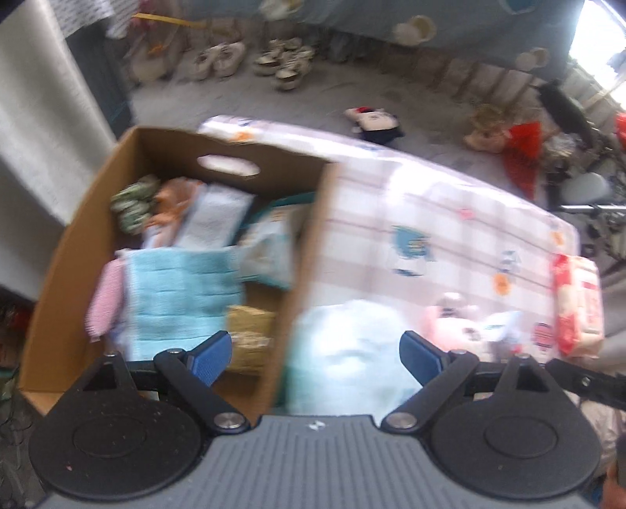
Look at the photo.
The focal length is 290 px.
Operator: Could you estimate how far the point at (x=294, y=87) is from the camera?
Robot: It's 107 cm away.
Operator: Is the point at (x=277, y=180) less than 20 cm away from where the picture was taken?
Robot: no
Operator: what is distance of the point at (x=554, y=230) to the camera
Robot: About 45 cm from the camera.
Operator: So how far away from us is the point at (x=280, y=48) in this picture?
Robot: About 106 cm.
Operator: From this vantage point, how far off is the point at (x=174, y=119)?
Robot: That's 98 cm.
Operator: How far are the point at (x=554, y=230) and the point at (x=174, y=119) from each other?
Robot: Just about 130 cm.
